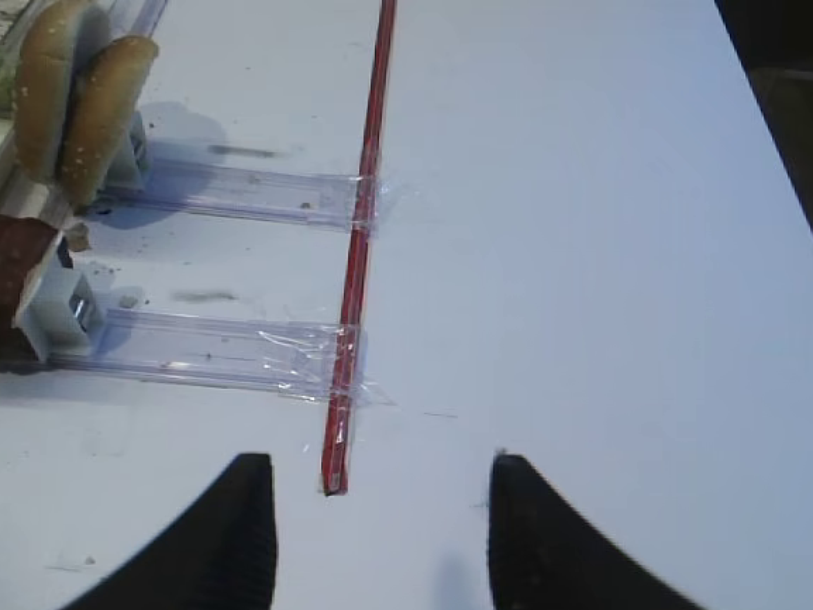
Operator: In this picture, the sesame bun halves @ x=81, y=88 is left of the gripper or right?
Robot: From what I can see, left.
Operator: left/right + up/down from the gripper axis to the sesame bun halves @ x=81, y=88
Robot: Move 0.136 m to the left and 0.049 m up.
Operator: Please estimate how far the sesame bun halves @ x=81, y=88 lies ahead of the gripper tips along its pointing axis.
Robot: Something like 0.230 m.
